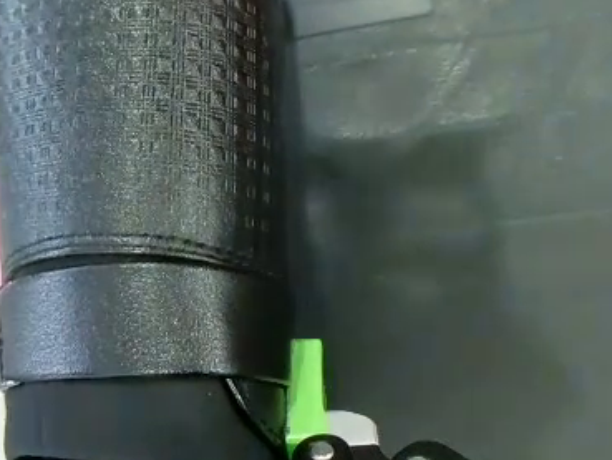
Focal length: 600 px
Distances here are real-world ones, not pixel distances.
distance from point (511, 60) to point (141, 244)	15 cm
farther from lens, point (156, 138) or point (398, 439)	Point (398, 439)
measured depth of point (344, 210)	22 cm
